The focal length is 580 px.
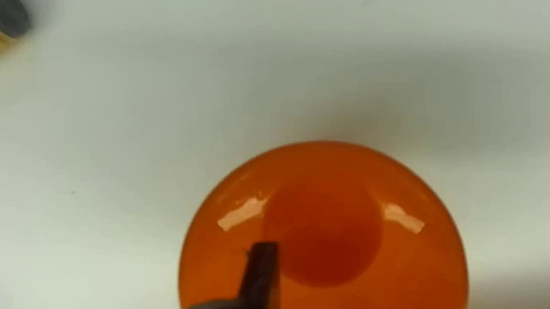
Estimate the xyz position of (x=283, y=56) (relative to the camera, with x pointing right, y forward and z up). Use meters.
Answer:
(0.004, 0.228, 0.038)

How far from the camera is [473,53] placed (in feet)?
0.729

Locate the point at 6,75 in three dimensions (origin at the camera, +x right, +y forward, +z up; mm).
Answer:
(-103, 238, 30)

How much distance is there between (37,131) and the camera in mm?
239

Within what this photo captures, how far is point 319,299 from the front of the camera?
0.166 m

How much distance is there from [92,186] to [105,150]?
0.61 inches

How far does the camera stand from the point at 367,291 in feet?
0.538

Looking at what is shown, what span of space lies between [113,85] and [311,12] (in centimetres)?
8.2

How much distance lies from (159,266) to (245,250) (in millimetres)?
85

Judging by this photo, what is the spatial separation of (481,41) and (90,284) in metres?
0.183

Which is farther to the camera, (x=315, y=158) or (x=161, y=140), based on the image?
(x=161, y=140)

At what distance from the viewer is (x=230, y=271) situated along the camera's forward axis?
0.167 metres

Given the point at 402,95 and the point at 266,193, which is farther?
the point at 402,95

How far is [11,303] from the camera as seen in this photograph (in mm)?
247

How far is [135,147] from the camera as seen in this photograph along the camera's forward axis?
0.236 metres

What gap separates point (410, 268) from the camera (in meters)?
0.161

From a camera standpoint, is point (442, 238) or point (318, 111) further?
point (318, 111)

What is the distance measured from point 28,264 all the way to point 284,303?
129 millimetres

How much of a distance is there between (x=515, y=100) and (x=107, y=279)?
178mm

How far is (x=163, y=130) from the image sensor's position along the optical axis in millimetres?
235

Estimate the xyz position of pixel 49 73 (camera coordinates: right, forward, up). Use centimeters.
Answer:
(-8.7, 23.7, 3.1)
